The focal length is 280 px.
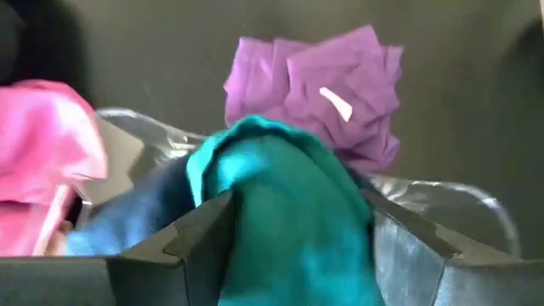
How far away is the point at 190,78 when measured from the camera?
0.271 meters

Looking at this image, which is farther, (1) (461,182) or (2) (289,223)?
(1) (461,182)

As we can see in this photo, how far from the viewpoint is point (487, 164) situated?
0.869 feet

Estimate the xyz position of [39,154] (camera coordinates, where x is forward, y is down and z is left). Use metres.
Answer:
(0.216, -0.001, 0.186)

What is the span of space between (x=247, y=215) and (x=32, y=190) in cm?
22.1

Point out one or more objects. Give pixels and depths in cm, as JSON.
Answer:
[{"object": "teal towel", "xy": [256, 145], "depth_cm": 10.3}]

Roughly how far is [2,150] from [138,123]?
0.320 ft

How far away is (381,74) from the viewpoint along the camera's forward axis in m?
0.248

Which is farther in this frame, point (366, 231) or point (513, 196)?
point (513, 196)

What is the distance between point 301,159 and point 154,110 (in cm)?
21.1

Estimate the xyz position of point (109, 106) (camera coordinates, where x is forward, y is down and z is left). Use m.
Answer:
(0.264, -0.047, 0.159)

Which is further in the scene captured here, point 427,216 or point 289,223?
point 427,216

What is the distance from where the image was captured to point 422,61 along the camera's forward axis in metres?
0.283

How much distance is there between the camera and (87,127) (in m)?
0.245

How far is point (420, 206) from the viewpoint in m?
0.256

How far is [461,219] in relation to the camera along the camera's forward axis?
0.836 ft

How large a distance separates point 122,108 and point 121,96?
0.012m

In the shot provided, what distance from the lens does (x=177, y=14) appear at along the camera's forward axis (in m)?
0.284
